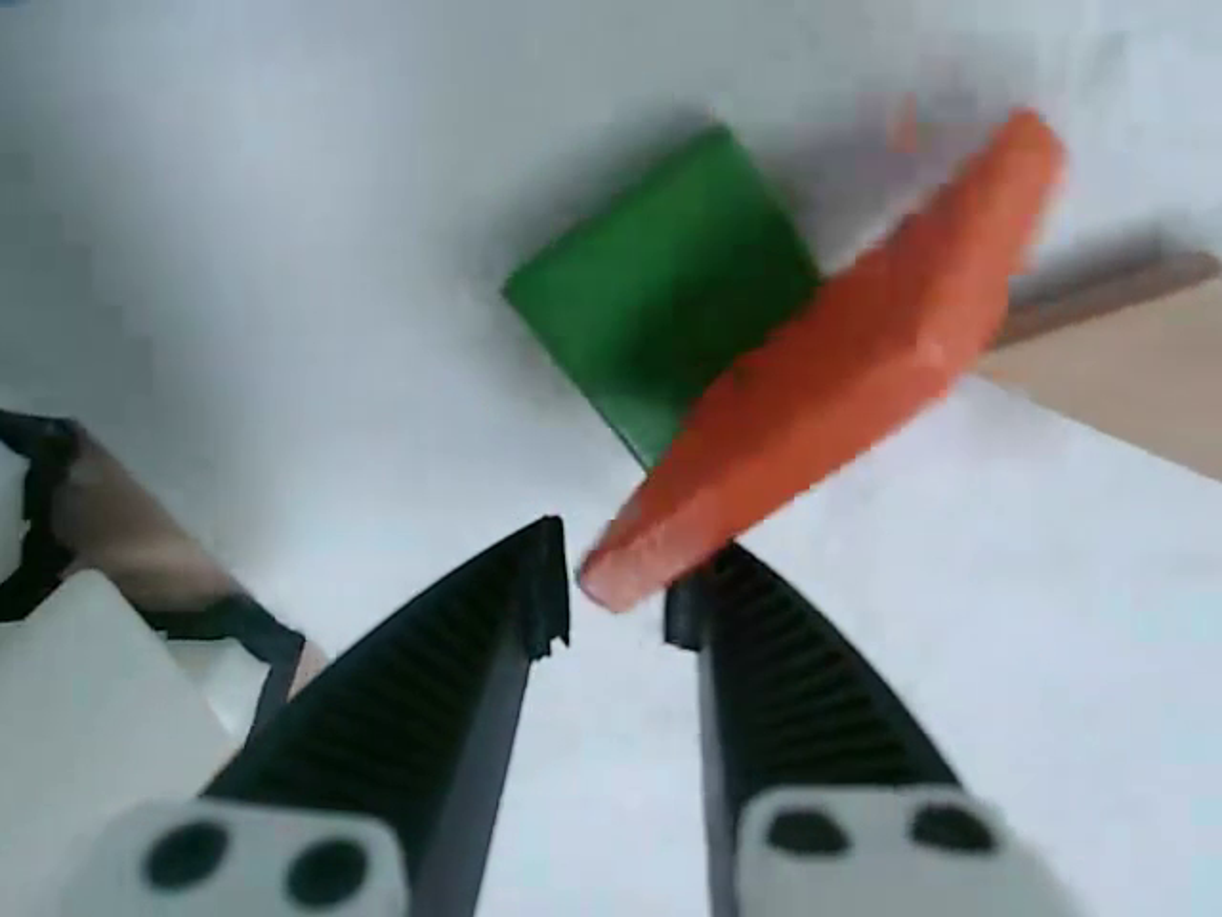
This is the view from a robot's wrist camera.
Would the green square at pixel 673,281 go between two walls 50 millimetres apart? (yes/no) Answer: yes
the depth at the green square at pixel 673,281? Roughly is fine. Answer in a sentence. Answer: The distance from the camera to the green square at pixel 673,281 is 121 millimetres.
